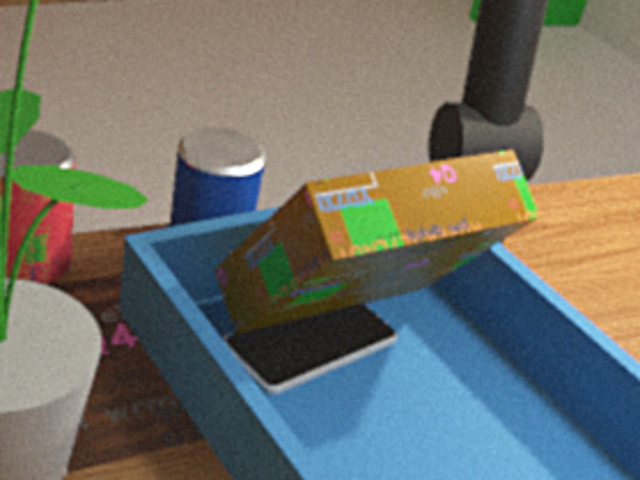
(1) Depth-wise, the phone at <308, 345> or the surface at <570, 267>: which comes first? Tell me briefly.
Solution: The phone at <308, 345> is closer.
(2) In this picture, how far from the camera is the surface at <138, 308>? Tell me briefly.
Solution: Looks like 743 millimeters.
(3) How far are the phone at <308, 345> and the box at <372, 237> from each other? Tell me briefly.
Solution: I'd say 150 millimeters.
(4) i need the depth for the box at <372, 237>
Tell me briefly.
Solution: About 658 millimeters from the camera.
